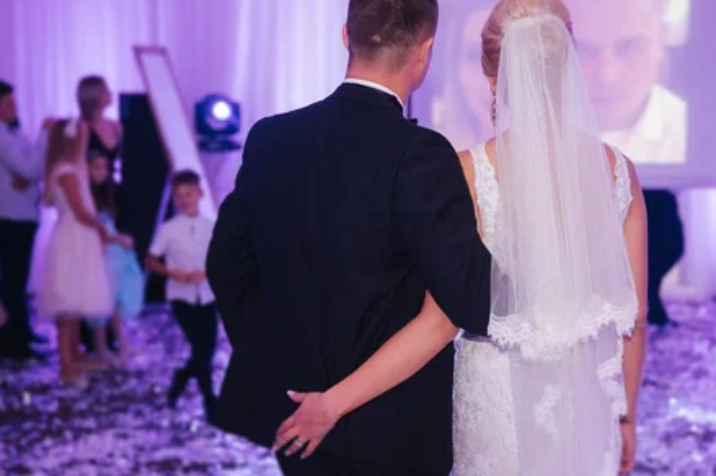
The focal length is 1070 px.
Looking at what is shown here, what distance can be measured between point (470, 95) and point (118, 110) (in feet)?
9.51

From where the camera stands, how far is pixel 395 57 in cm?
175

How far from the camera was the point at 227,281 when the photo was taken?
6.40ft

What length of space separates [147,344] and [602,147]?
16.9ft

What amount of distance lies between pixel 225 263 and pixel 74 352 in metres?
4.28

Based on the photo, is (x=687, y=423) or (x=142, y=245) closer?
(x=687, y=423)

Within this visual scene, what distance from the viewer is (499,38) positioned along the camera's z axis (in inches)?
77.7

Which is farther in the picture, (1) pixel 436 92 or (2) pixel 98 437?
(1) pixel 436 92

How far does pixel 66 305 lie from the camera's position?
17.8ft

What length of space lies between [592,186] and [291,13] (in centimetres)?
718

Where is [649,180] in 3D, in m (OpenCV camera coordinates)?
(1.98, -0.39, 7.20)

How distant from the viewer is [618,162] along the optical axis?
2.07 metres

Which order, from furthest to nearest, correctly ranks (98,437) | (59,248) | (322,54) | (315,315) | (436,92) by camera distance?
1. (322,54)
2. (436,92)
3. (59,248)
4. (98,437)
5. (315,315)

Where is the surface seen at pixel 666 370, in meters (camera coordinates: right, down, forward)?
(1.71, 0.74, 5.85)

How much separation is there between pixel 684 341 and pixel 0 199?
425cm

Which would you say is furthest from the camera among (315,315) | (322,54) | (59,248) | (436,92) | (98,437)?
(322,54)

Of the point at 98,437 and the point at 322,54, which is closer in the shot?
the point at 98,437

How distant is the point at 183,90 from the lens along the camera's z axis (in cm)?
895

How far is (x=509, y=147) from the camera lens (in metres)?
1.93

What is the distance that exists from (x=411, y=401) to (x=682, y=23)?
19.9 ft

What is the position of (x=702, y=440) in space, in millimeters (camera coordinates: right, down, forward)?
(1469, 867, 4489)

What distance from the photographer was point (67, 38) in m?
8.96

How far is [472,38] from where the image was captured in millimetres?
7058
